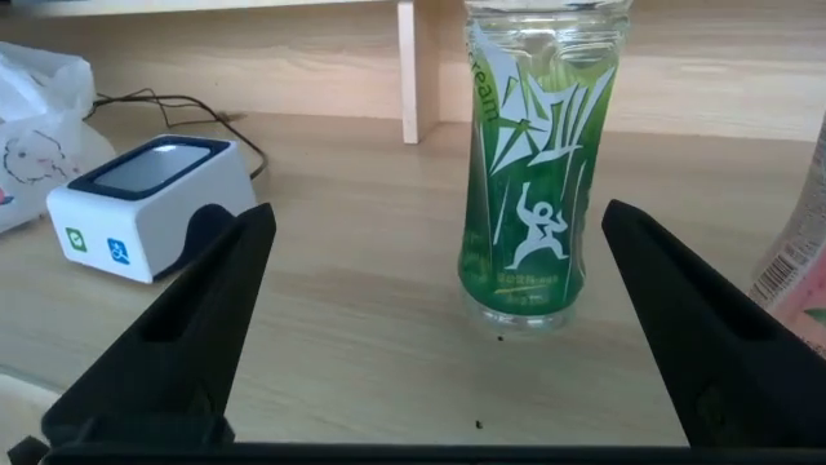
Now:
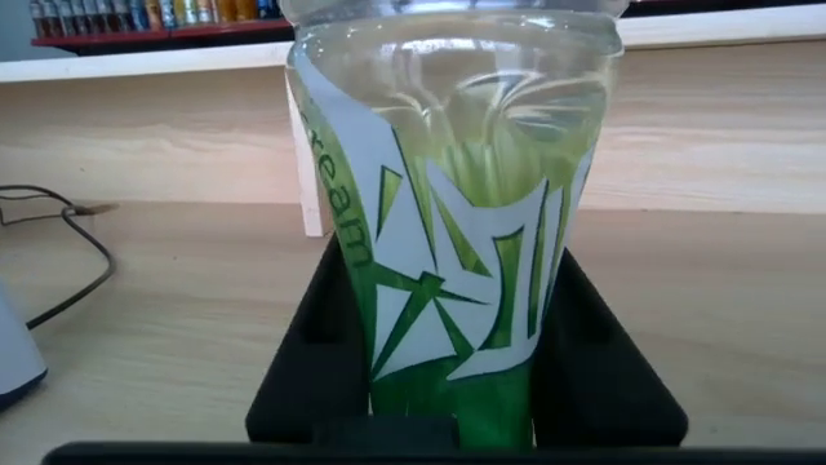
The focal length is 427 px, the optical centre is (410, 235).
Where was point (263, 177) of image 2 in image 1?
[363, 94]
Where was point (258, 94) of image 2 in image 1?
[364, 22]
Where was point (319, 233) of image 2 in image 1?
[415, 140]
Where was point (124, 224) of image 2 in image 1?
[258, 129]
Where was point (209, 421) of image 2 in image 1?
[368, 242]
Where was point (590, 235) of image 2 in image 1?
[638, 151]
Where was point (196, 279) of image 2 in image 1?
[329, 168]
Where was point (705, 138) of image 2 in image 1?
[759, 69]
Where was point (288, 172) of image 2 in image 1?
[384, 90]
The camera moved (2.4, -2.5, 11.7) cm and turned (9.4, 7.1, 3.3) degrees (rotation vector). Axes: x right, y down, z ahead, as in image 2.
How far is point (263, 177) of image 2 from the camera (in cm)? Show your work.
Match in image 1: (363, 94)
Lens distortion: small
Corrected for the turn = (363, 94) rotated by (-9.4, -7.1, -3.3) degrees = (305, 171)
Disparity in x = 305 - 263 = 42 px
Pixels from centre = 305 - 410 = -105 px
Depth = (focal length × move right - pixels from centre × move ahead) / disparity = (427 × 2.4 - (-105) × 11.7) / 42 = (1024.8 - (-1228.5)) / 42 = 2253.3 / 42 = 53.7 cm
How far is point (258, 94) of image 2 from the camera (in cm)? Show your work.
Match in image 1: (364, 22)
Lens distortion: small
Corrected for the turn = (364, 22) rotated by (-9.4, -7.1, -3.3) degrees = (304, 104)
Disparity in x = 304 - 258 = 46 px
Pixels from centre = 304 - 410 = -106 px
Depth = (focal length × move right - pixels from centre × move ahead) / disparity = (427 × 2.4 - (-106) × 11.7) / 46 = (1024.8 - (-1240.2)) / 46 = 2265 / 46 = 49.2 cm
